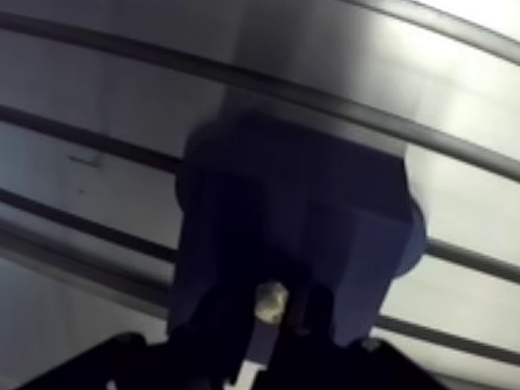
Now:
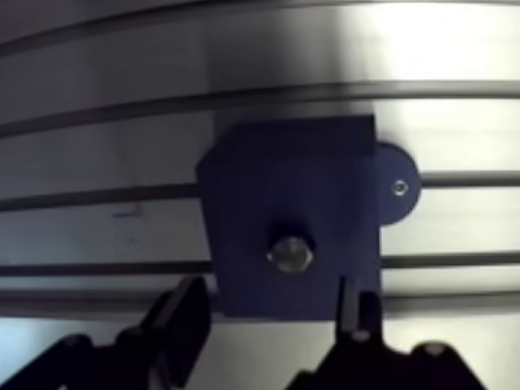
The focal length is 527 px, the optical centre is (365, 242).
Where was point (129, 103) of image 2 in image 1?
[134, 39]
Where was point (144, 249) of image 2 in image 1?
[92, 206]
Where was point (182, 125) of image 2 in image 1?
[186, 87]
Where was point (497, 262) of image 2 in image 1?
[463, 347]
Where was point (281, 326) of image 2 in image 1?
hidden
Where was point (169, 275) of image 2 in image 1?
[112, 244]
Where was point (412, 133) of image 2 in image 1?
[434, 193]
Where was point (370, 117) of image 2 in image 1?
[399, 160]
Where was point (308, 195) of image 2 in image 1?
[317, 240]
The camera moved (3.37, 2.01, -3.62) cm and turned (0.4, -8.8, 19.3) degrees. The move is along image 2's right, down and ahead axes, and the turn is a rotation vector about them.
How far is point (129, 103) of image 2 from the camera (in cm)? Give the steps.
Same point in image 1: (134, 39)
Lens distortion: too large to triangulate
Depth by eye ≈ 26.1 cm
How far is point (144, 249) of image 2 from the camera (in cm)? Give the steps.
Same point in image 1: (92, 206)
Lens distortion: too large to triangulate
Depth by eye ≈ 30.1 cm
